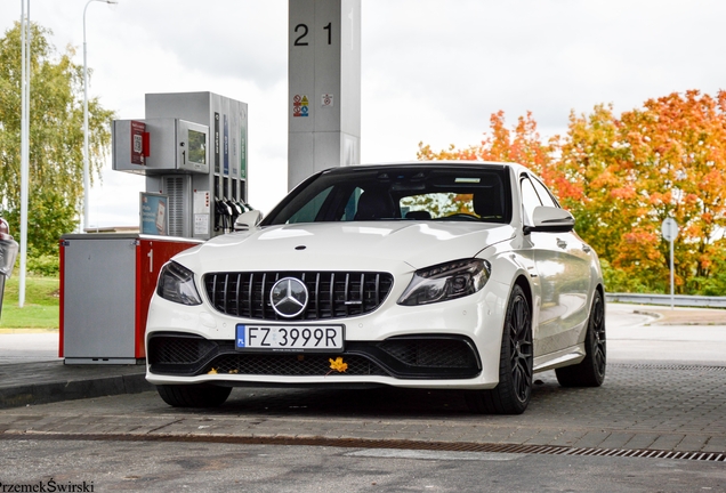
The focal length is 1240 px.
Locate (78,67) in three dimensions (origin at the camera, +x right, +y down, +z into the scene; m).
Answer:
(-11.81, -7.41, 51.53)

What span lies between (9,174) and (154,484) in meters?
45.7

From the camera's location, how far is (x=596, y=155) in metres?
42.7

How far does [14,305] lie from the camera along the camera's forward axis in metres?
35.0

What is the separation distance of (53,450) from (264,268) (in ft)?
5.41

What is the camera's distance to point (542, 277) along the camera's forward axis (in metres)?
7.91

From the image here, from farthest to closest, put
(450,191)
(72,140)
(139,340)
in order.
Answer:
(72,140) > (139,340) > (450,191)

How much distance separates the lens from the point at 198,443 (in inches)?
232

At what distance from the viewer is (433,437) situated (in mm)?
6090

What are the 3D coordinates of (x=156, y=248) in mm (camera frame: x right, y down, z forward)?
(-1670, 14, 10070)

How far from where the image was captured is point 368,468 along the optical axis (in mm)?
5078

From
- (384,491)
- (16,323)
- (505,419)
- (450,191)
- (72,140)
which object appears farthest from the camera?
(72,140)

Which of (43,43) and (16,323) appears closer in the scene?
(16,323)

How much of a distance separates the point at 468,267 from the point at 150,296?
400 cm

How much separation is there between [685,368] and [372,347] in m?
6.46

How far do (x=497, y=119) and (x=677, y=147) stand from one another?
10834 mm

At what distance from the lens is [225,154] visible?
41.0 feet

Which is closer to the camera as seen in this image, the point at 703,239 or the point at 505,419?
the point at 505,419

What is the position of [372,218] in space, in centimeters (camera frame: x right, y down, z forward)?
(6, -18, 789)

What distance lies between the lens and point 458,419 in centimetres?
691

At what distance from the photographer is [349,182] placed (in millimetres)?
8453

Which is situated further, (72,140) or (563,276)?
(72,140)

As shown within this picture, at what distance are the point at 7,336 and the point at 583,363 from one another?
13.5 metres
